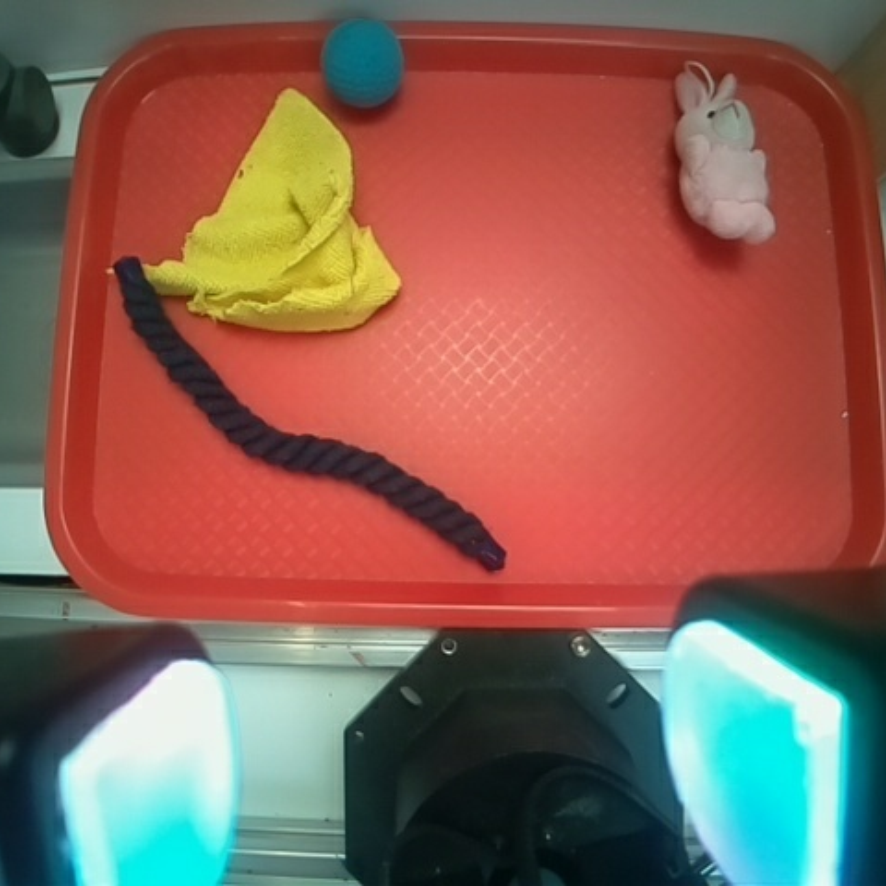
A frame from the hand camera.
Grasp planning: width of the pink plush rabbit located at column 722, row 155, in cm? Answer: 3.8
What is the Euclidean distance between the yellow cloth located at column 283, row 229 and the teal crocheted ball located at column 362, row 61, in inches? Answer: 3.5
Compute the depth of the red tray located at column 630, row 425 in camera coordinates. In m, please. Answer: 0.291
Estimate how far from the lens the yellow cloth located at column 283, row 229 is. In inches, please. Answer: 11.1
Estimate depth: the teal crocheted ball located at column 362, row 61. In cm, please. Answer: 27.8
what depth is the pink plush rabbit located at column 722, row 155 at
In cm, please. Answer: 27.4
